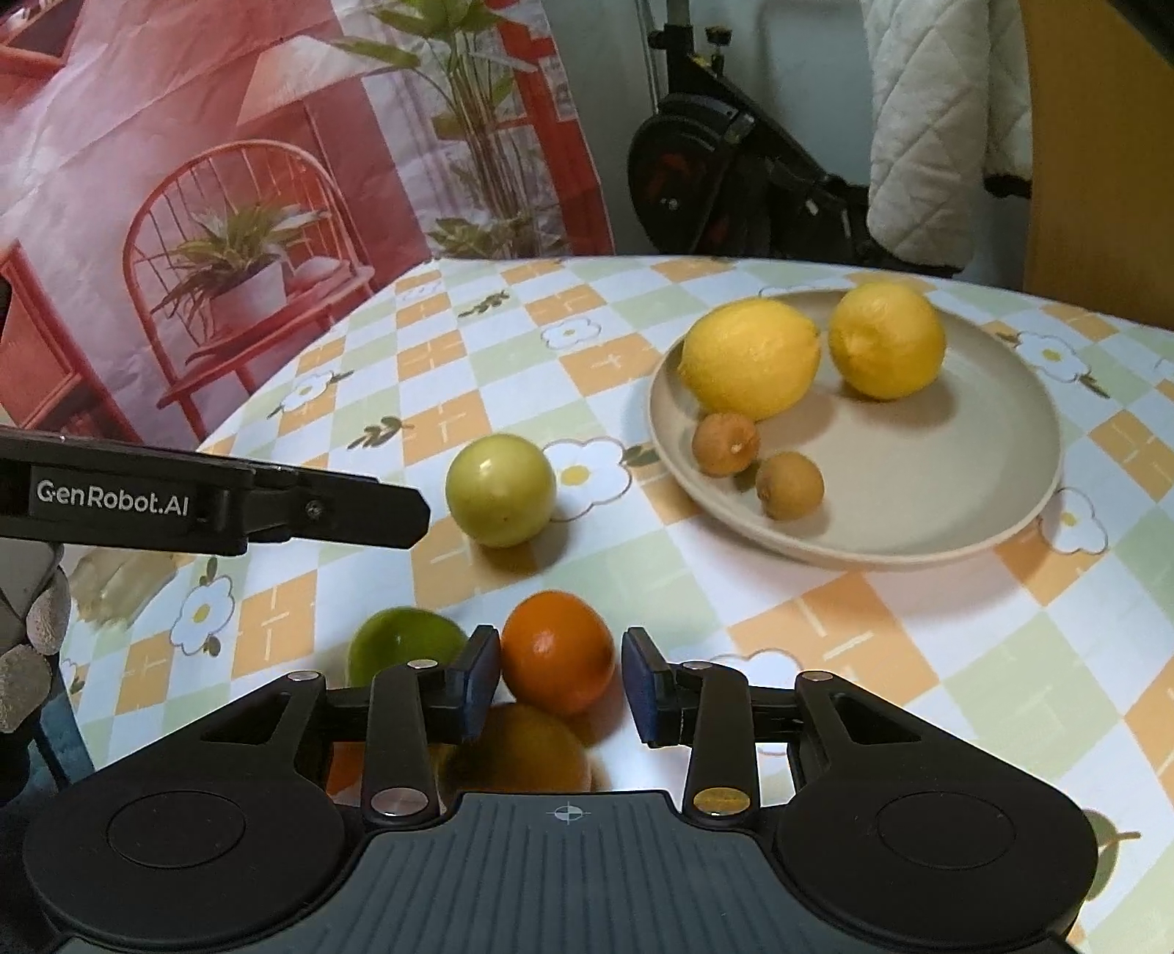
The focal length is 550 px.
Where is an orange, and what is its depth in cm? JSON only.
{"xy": [556, 643], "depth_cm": 13.7}
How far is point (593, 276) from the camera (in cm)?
43.4
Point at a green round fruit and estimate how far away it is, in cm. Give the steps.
Position in the image: (499, 485)
Endpoints: (476, 440), (526, 540)
Size in the image = √((526 - 476)² + (540 - 440)²) = 112 px
True size ≈ 4.6 cm
Distance = focal length · true size / size in the image = 550 · 4.6 / 112 = 22.6 cm
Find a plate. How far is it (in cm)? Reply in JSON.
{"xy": [935, 475], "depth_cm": 19.4}
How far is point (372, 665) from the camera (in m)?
0.155
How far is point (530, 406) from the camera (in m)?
0.315
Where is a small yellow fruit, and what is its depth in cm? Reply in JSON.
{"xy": [886, 336], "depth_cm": 19.5}
